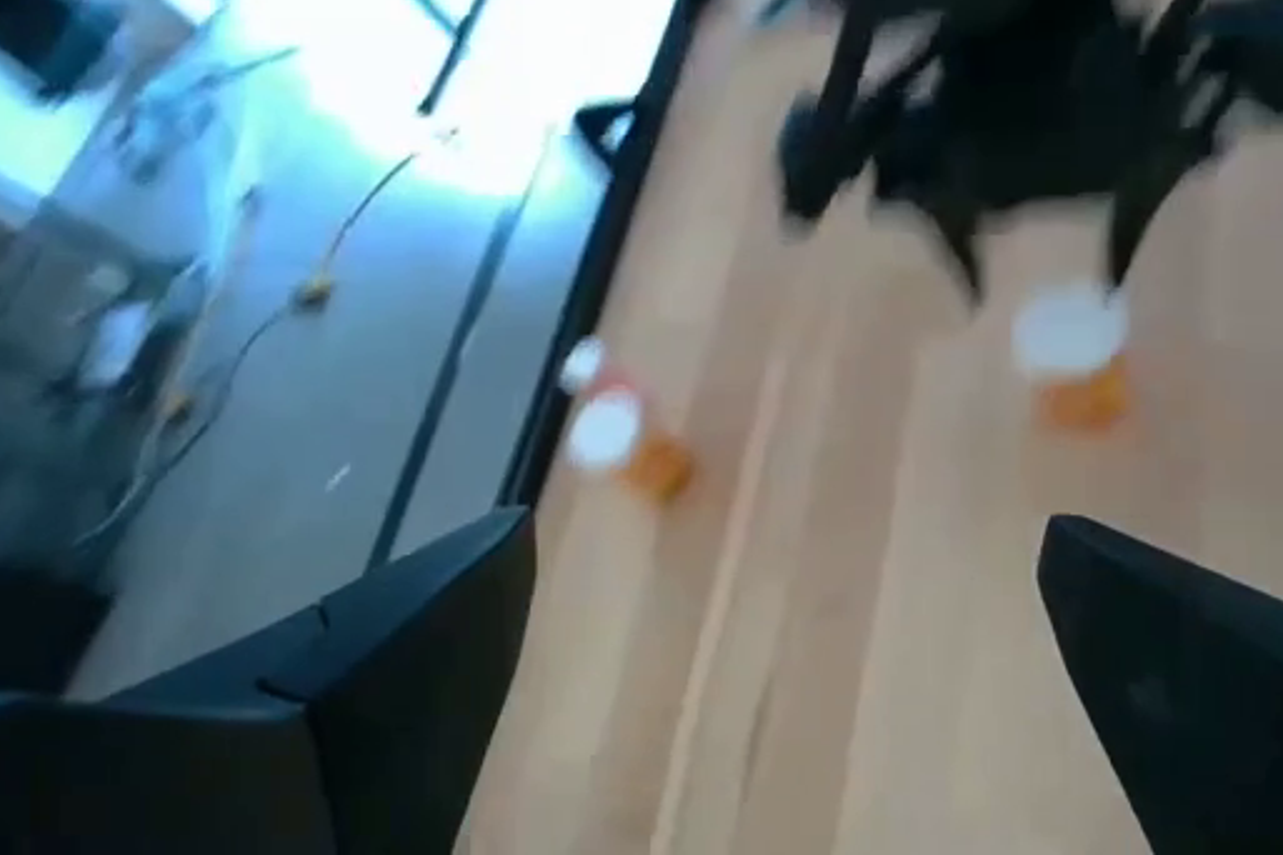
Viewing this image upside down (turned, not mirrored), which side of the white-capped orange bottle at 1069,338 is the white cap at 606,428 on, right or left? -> right
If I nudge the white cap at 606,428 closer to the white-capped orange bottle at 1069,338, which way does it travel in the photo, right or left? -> right
